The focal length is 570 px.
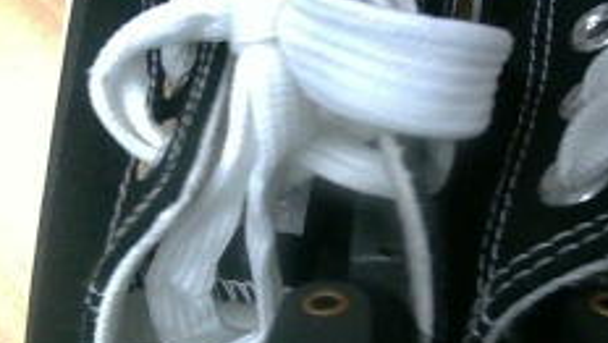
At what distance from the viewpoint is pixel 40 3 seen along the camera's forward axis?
0.548 ft

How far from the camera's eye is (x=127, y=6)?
0.328ft

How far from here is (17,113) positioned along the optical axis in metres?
0.16

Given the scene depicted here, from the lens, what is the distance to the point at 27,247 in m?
0.16

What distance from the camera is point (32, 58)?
0.17 m

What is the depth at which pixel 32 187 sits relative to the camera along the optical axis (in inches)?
6.25

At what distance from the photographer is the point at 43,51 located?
16.5cm

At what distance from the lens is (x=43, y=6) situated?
0.548 feet

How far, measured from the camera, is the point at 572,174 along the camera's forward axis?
7.6 centimetres

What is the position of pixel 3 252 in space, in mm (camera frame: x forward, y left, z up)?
(157, 76, -21)
